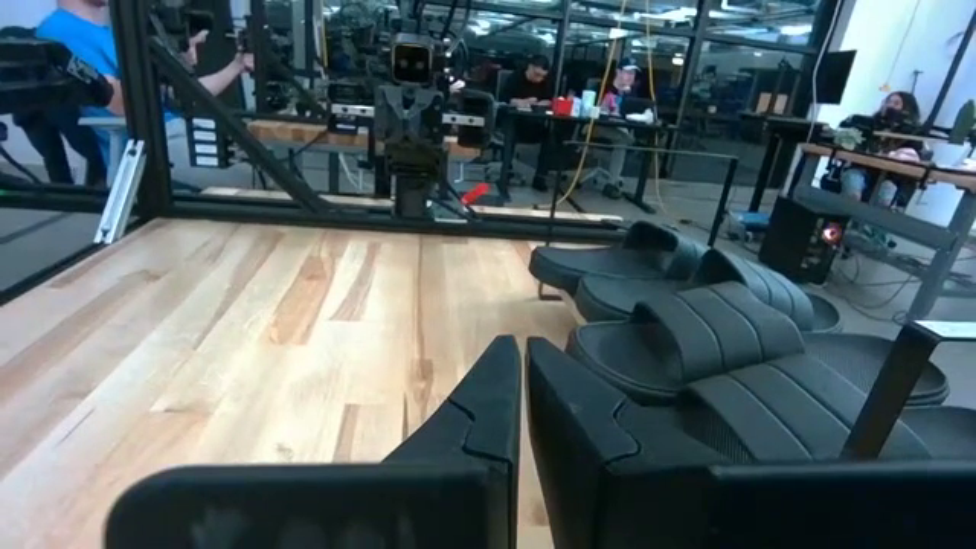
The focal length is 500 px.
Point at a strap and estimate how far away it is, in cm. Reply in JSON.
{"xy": [717, 333], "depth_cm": 30.7}
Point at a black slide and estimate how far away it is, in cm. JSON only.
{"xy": [659, 253], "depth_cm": 53.5}
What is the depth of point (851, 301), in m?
2.984
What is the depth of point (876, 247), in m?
3.026
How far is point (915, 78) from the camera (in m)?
3.670
